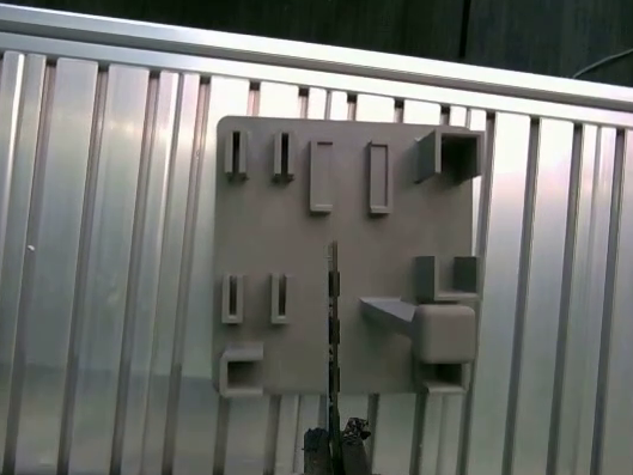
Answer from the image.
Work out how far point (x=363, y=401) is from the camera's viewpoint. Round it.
Around 38 cm.

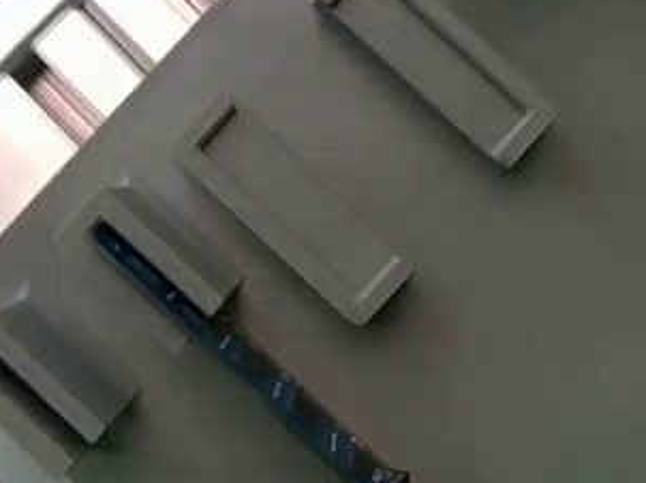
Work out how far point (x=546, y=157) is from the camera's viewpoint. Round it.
Around 20 cm.

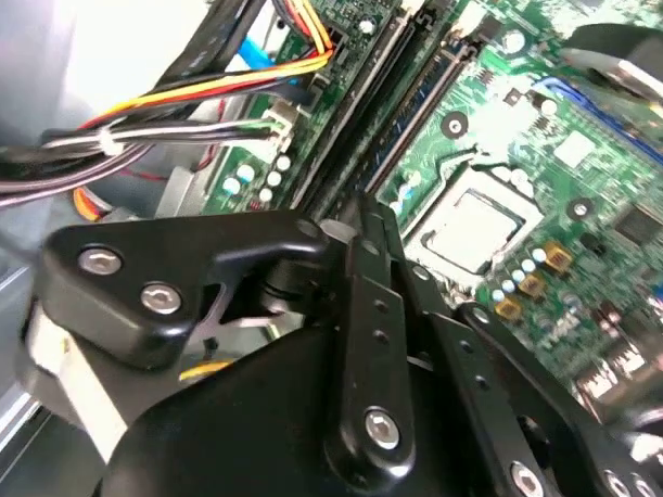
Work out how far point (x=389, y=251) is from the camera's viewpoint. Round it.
Around 14 cm.

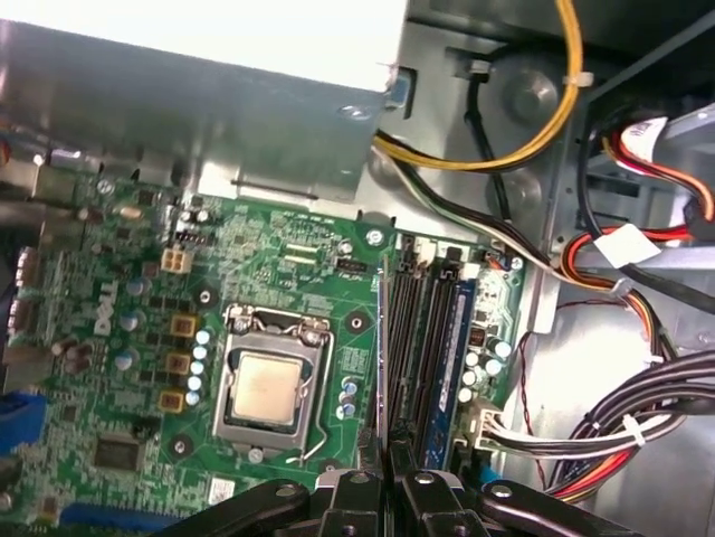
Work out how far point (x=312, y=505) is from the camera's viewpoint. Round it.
Around 10 cm.

